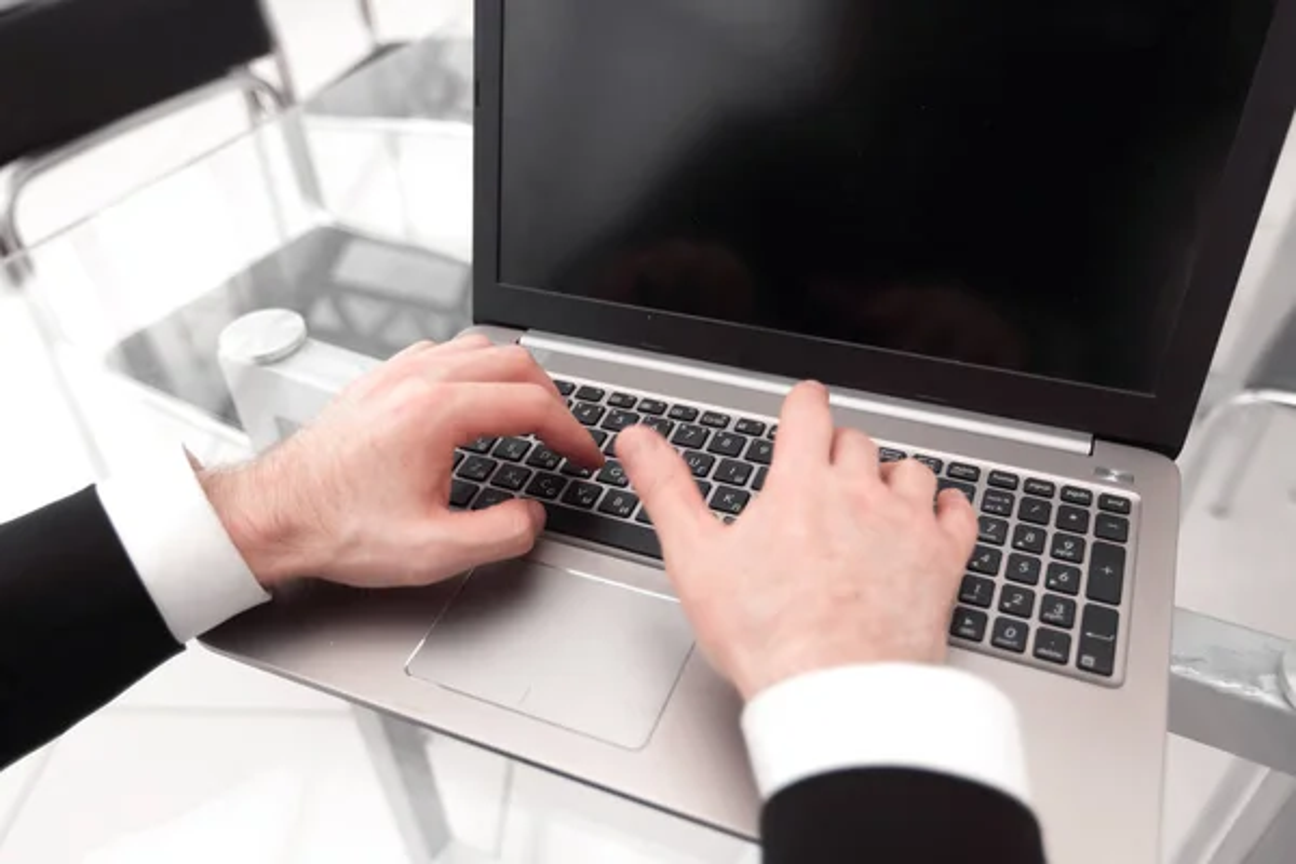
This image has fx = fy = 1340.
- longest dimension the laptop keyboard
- 12.2 inches
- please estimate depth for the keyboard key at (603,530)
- 24.3 inches
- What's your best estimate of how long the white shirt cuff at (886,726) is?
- 3.9 inches
